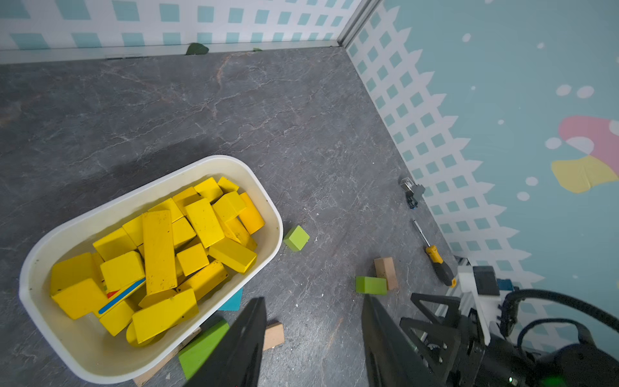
In the gripper's camera frame, the direction toward the white tub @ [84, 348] is down.
The off-center distance of the yellow building blocks from the gripper centerline is 18.4 centimeters left.
Projected onto the approach axis, the distance from the fingertips to the white tub comes to 5.9 centimeters.
To line up with the white tub, the gripper must shift left.
